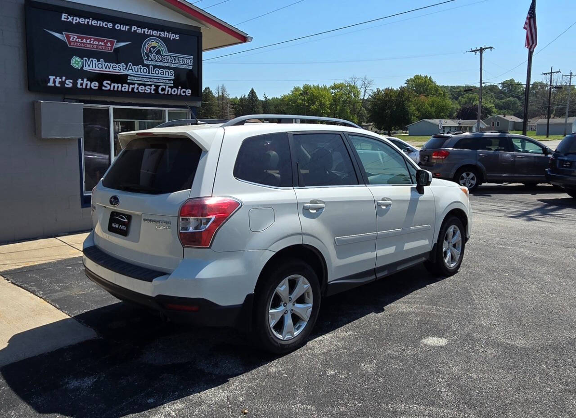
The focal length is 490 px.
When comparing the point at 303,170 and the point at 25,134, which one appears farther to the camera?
the point at 25,134

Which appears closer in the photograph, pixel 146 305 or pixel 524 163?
pixel 146 305

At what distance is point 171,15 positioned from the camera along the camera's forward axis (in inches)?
375

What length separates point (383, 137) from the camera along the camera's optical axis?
586 cm

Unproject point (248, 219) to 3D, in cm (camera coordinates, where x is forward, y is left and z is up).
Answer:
(362, 29, -7)

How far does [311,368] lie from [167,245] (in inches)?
57.1

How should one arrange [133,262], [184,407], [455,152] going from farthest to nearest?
1. [455,152]
2. [133,262]
3. [184,407]

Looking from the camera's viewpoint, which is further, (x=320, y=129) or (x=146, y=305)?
(x=320, y=129)

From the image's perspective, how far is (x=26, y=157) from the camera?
791cm

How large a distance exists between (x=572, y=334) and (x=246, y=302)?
2.98 m

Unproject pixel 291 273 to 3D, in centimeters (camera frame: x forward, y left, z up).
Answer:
(394, -3, -52)

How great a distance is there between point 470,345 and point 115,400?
2.84m

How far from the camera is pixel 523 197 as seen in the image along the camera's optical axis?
1393 cm

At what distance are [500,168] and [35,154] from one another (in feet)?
40.3

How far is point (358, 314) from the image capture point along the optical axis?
4.93 meters

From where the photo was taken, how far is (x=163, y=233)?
3.58 m

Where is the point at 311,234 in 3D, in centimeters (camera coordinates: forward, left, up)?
(407, -20, -21)

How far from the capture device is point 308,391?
136 inches

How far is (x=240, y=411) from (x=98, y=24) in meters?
7.52

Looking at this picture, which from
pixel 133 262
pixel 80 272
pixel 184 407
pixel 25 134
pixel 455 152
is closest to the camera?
pixel 184 407

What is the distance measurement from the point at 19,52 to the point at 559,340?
8.19 meters

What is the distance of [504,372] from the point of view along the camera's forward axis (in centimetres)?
370

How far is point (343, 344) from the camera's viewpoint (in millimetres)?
4203
